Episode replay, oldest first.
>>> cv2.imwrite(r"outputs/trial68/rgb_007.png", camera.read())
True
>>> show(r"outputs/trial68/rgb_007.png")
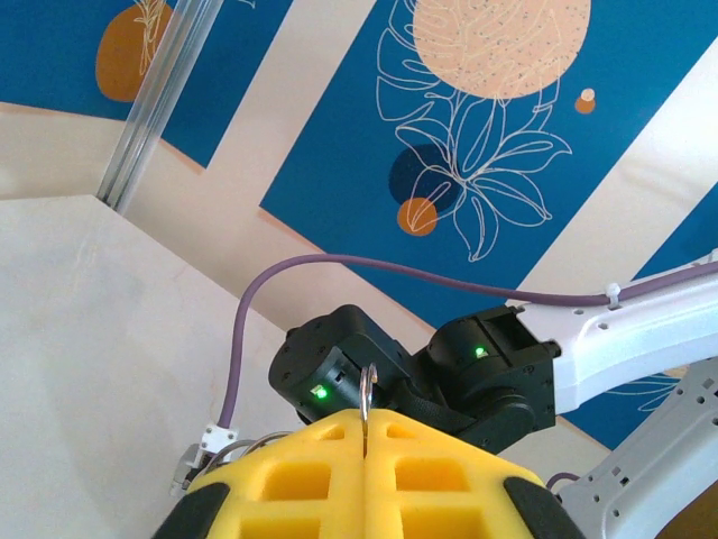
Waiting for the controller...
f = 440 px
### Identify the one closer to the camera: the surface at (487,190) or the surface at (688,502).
surface at (688,502)

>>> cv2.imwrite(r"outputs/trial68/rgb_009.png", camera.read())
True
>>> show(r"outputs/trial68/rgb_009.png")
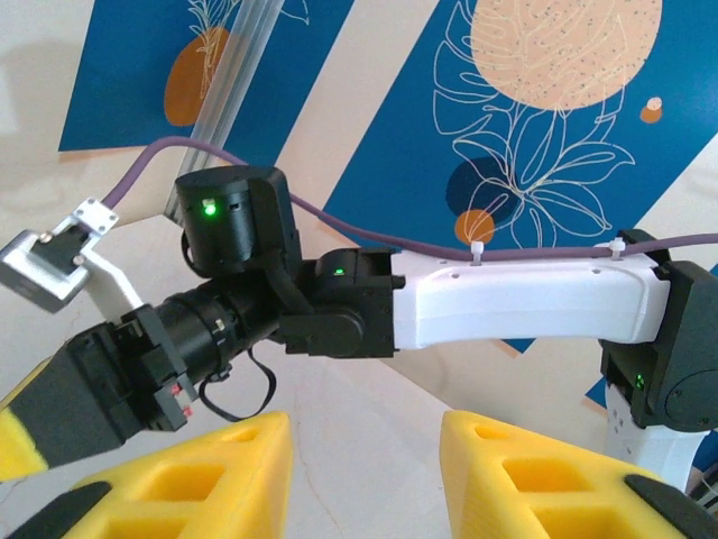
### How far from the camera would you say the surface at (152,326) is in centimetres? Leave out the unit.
23.1

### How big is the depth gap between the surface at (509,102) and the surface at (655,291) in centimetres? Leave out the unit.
35.9

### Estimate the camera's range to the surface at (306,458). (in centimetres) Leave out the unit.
50.1

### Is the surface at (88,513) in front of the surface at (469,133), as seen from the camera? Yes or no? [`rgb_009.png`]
yes

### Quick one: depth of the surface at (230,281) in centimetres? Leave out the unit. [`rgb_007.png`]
77.6

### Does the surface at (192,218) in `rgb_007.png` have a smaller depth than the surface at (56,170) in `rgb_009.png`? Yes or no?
no

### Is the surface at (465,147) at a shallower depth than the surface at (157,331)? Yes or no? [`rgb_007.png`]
no

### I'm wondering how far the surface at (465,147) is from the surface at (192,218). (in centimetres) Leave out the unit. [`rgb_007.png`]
47.2

